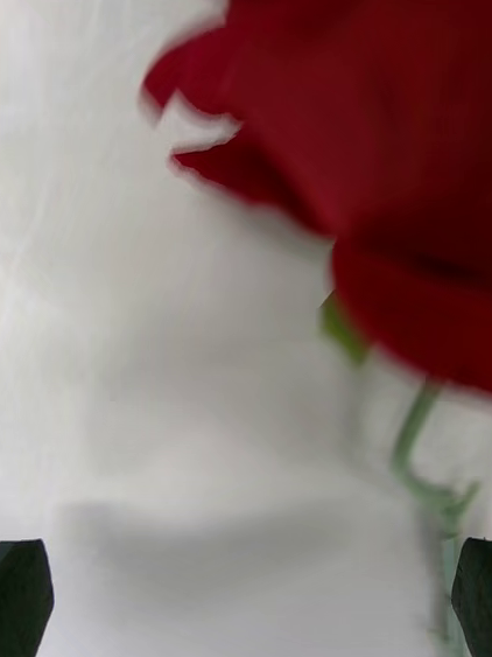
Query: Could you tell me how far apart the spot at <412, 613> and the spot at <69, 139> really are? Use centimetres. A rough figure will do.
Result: 17 centimetres.
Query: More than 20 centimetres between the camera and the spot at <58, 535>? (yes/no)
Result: No.
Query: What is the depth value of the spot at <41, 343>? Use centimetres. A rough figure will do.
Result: 11 centimetres.
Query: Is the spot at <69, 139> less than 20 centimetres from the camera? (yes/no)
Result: Yes.
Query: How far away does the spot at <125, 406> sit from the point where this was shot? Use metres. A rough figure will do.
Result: 0.12 metres.
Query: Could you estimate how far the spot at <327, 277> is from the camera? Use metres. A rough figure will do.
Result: 0.11 metres.
